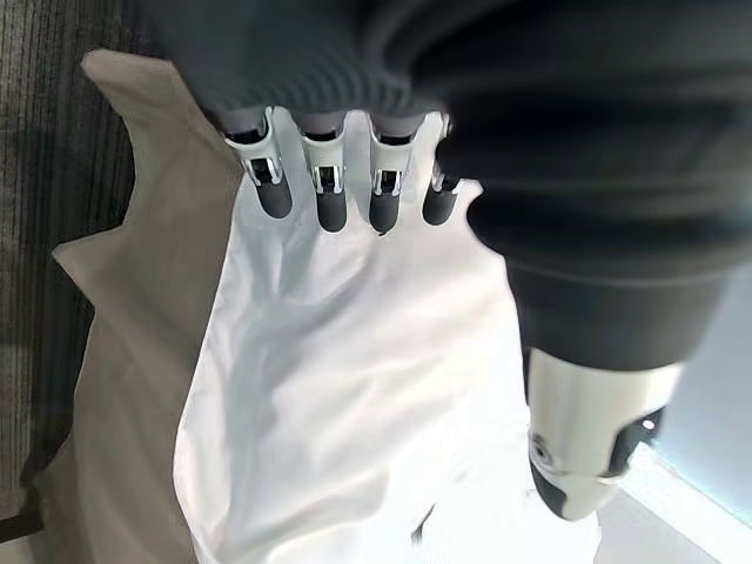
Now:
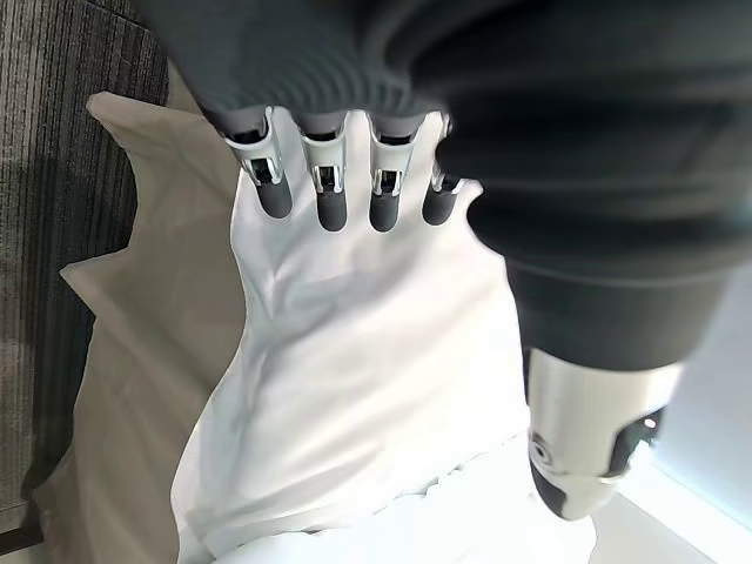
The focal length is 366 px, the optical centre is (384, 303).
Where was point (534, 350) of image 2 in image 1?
on the gripper
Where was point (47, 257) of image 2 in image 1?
[45, 238]
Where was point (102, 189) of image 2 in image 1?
[102, 166]
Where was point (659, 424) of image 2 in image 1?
on the gripper
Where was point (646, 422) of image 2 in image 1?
on the gripper
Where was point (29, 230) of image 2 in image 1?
[26, 208]
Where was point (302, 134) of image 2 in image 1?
on the gripper
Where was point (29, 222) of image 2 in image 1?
[26, 200]
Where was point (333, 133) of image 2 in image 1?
on the gripper
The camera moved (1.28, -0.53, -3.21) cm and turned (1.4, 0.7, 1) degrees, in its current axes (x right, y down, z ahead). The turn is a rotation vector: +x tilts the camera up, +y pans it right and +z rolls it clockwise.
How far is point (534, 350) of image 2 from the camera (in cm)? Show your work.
Match in image 1: it moves with the camera, so can't triangulate
Estimated depth ≈ 7.3 cm
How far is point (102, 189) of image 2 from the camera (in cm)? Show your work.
Match in image 1: (102, 166)
Lens distortion: small
Without the rotation = (102, 166) rotated by (-1.4, -0.7, -1) degrees = (95, 180)
Parallax in y = 180 - 189 = -9 px, too small to triangulate
Estimated depth ≈ 64.0 cm
